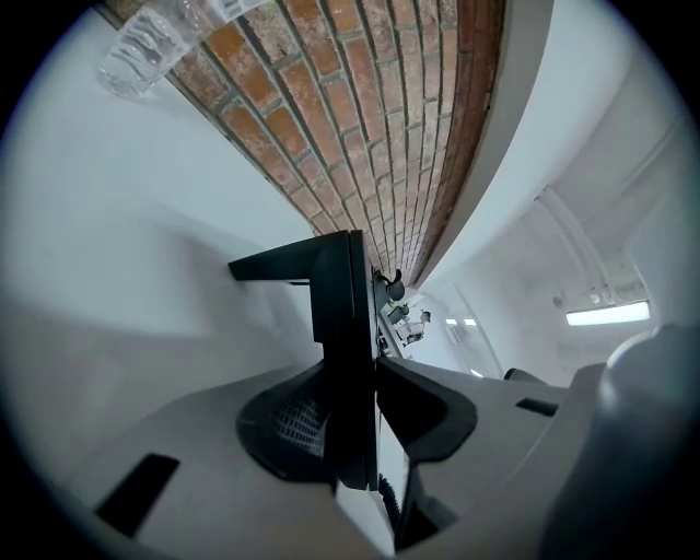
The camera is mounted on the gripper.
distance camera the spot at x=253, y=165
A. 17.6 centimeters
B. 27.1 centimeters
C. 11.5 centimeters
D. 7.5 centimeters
B
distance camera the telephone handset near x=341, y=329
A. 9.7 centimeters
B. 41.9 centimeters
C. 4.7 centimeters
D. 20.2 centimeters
A
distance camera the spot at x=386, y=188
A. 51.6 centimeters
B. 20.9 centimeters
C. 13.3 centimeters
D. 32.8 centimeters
A
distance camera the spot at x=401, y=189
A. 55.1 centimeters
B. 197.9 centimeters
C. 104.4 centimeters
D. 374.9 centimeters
A
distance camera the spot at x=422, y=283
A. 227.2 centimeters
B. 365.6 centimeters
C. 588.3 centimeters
A
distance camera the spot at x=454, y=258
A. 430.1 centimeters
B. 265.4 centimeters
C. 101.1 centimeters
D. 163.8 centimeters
D
